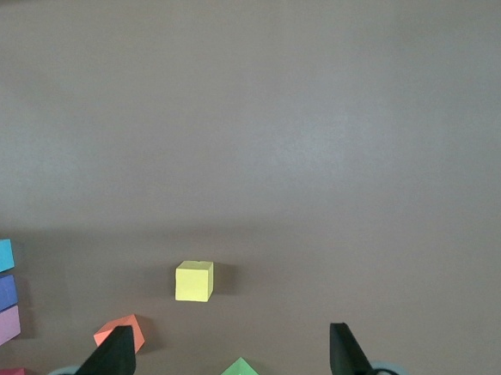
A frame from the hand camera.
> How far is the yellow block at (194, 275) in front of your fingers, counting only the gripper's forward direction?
Still 42.3 cm.
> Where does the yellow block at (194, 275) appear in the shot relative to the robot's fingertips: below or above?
In the shot, the yellow block at (194, 275) is above the robot's fingertips.
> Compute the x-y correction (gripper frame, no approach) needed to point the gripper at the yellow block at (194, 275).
It's 9.3 cm left and 11.1 cm down.
